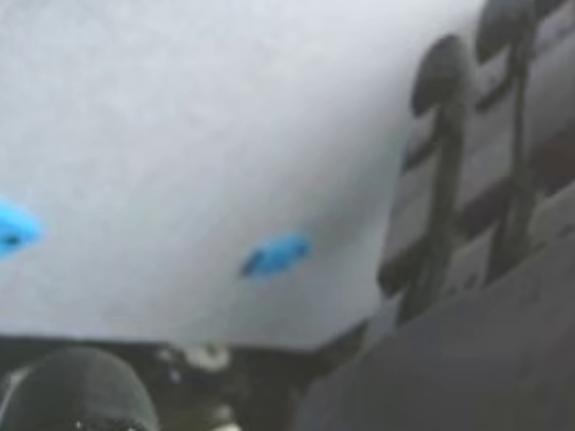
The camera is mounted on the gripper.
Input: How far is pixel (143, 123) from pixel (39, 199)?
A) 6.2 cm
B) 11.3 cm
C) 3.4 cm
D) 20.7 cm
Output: A
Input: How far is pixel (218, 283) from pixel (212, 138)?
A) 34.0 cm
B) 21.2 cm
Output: B
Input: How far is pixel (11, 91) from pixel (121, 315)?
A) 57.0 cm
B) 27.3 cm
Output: B
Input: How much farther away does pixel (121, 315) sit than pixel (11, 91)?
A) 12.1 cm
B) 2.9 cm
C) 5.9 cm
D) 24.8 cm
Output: D
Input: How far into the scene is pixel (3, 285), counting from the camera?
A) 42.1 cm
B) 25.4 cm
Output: A
